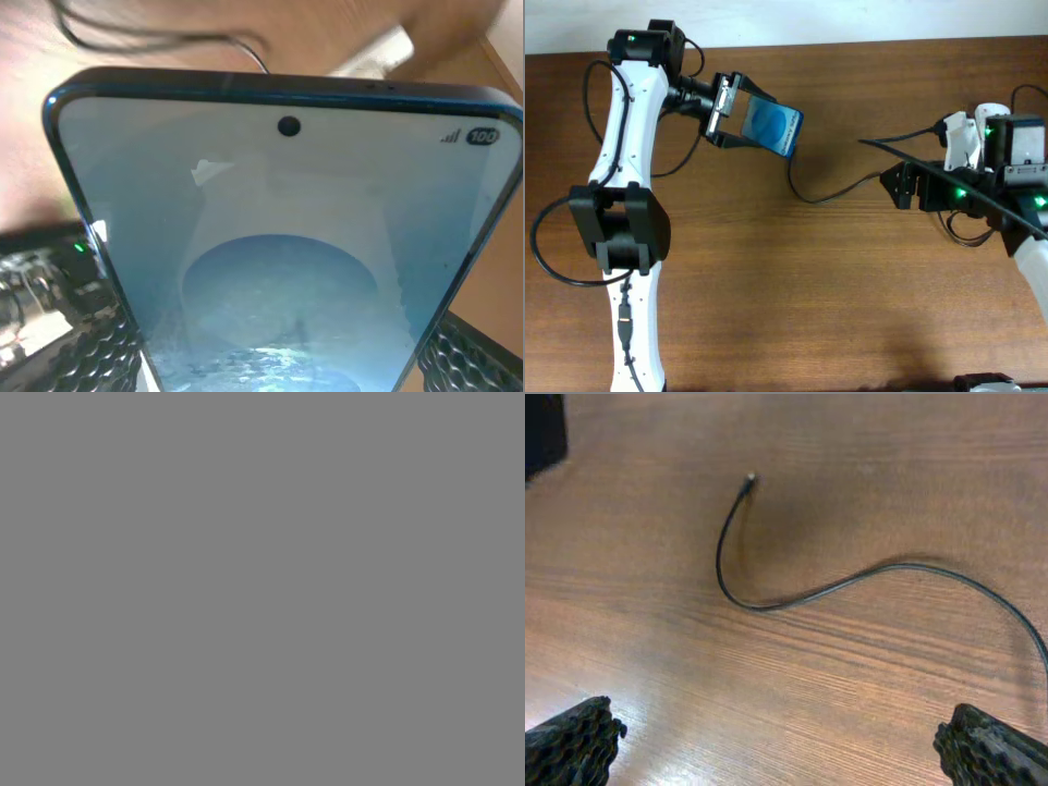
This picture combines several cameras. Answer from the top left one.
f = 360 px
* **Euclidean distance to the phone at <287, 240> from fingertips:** 1.6 in
